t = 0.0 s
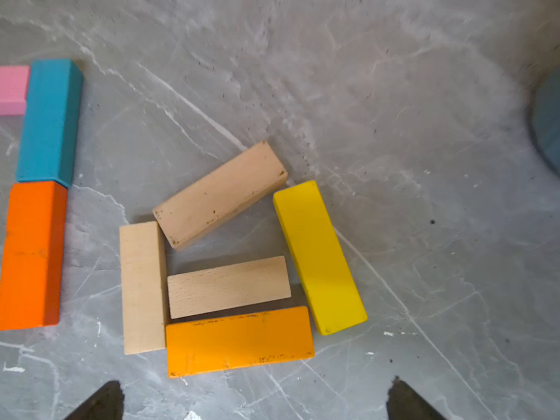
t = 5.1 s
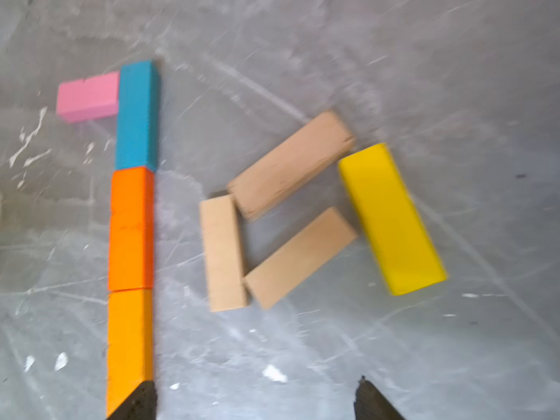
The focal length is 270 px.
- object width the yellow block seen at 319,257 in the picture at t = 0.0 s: 3 centimeters
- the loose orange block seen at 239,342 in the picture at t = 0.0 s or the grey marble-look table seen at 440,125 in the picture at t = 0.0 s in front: the loose orange block
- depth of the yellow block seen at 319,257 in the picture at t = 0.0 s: 18 centimeters
